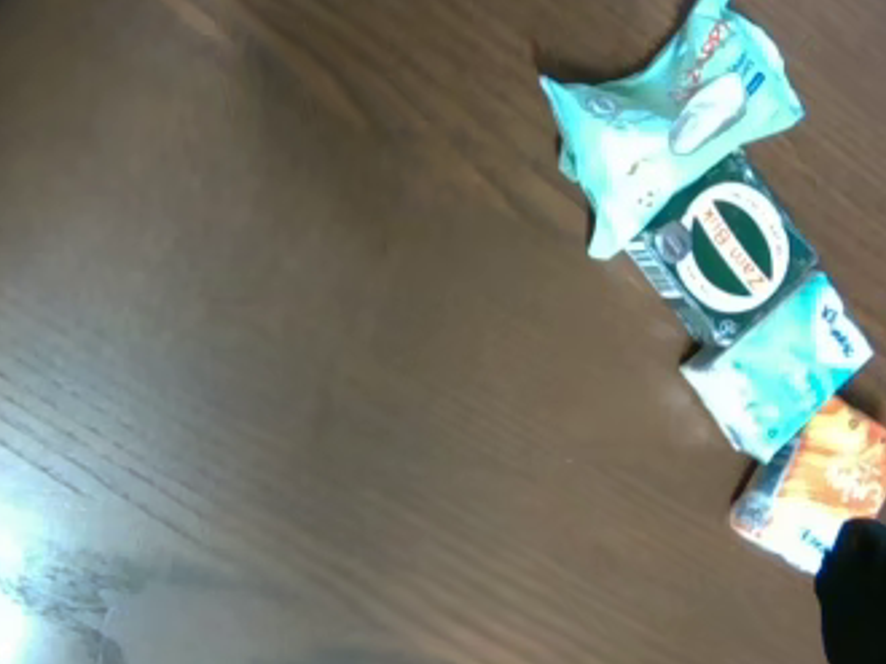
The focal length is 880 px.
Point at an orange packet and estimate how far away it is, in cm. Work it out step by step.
Position in the image: (825, 479)
Edges: (778, 554), (861, 416)
Size in pixels = √((861 - 778)² + (554 - 416)²) = 161 px
Real size ≈ 7.2 cm
Depth = focal length × real size / size in pixels = 880 × 7.2 / 161 = 39.4 cm
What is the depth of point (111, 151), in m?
0.338
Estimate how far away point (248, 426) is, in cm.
35.1
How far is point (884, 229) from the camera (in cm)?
42.3
